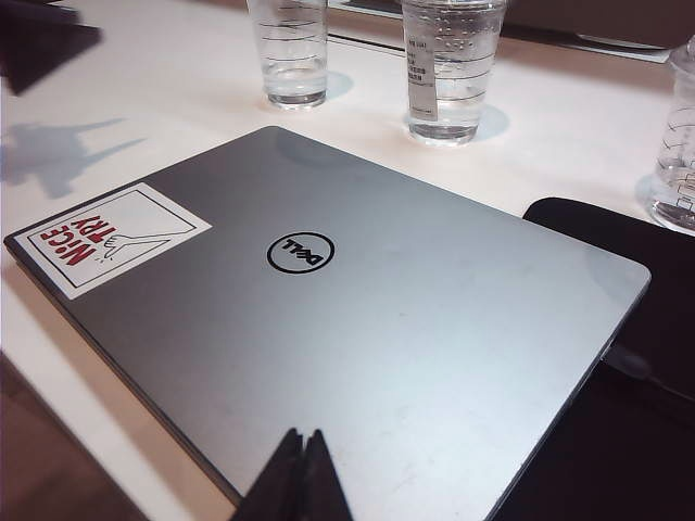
Measured along the approach axis, the fingertips are short of the laptop seen at 358,327 by 4.9 inches.
For the fingers to line up with the laptop seen at 358,327, the hand should shift 0.3 inches right.
